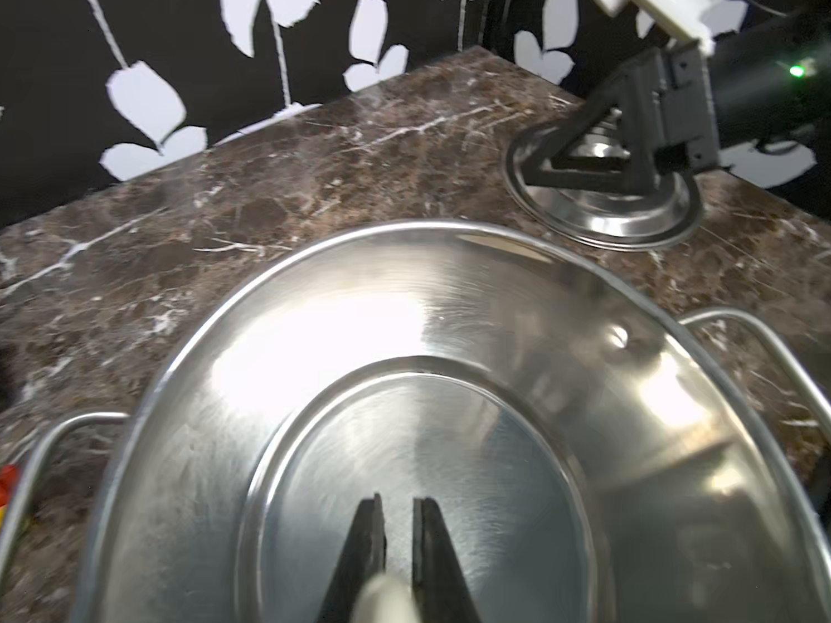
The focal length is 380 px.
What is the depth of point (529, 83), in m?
0.67
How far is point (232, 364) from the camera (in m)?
0.21
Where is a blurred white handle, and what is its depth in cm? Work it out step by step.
Location: (383, 608)
Edge pixels: (354, 608), (417, 608)
Size in pixels = 417 − 354 = 63 px
True size ≈ 1.1 cm
Depth = focal length × true size ÷ size in pixels = 380 × 1.1 ÷ 63 = 6.6 cm
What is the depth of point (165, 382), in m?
0.16
